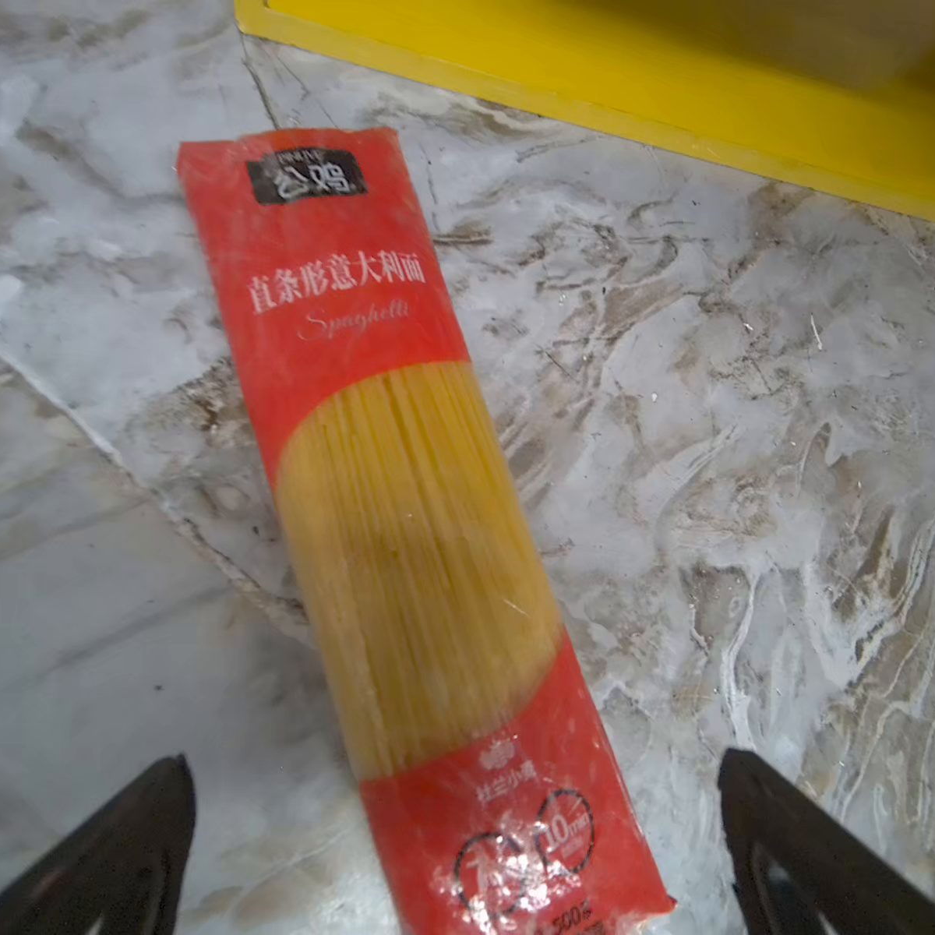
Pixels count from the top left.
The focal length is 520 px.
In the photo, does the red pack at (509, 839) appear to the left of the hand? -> Nope.
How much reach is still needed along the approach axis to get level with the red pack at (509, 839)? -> Something like 3 cm.
